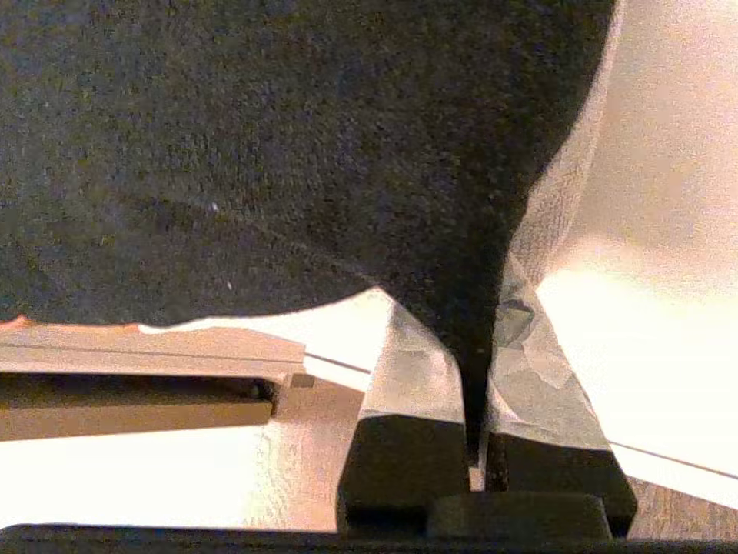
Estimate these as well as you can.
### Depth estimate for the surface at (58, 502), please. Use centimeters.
143.0 cm

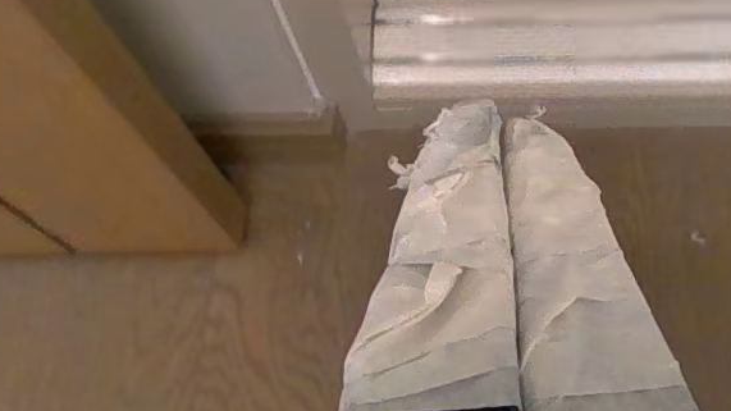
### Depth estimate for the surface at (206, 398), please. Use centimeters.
67.7 cm

